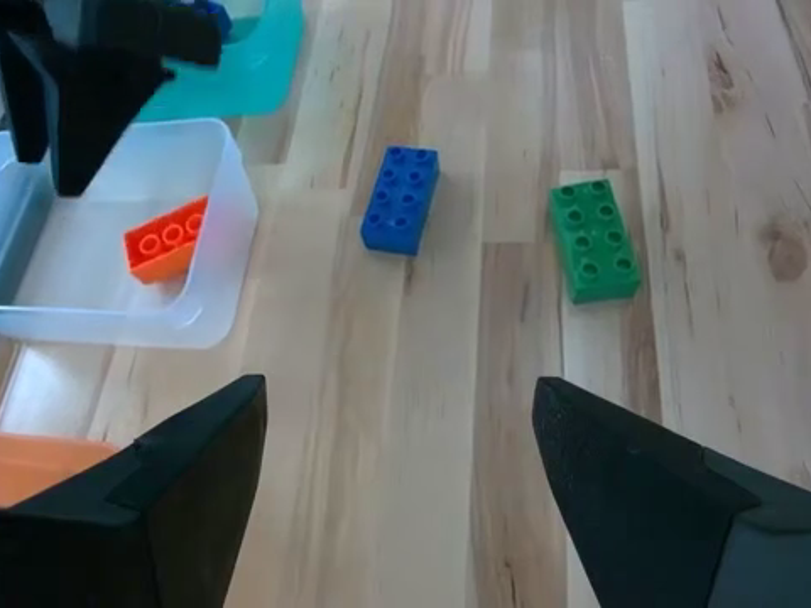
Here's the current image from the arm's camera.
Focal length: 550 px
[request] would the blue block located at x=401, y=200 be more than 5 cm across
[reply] no
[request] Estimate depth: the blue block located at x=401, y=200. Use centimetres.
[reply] about 31.2 cm
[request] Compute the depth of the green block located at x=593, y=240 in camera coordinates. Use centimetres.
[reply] about 27.9 cm
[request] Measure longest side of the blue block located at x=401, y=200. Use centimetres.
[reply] about 6.6 cm
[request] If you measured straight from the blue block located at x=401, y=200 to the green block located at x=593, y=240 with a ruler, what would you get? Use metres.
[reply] about 0.105 m
